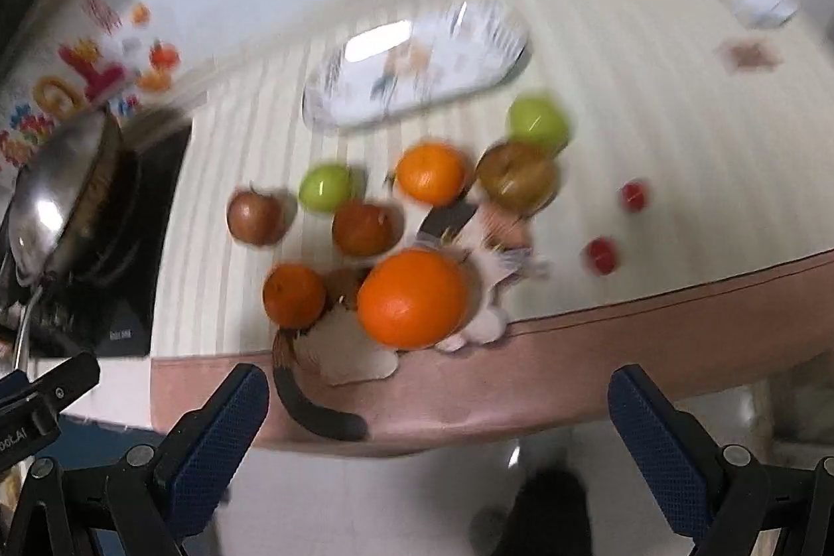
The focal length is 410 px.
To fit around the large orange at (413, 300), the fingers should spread 3.3 in.
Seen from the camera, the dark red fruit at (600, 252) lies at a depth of 12.1 in.
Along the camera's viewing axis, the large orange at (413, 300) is 11.4 in out.
